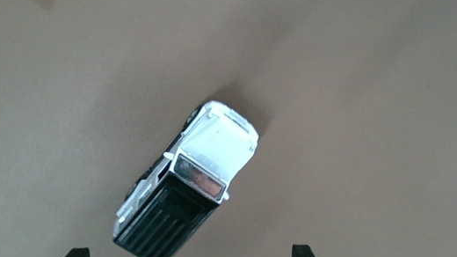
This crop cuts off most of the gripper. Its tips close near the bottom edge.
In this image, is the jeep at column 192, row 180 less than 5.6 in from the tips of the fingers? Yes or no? yes
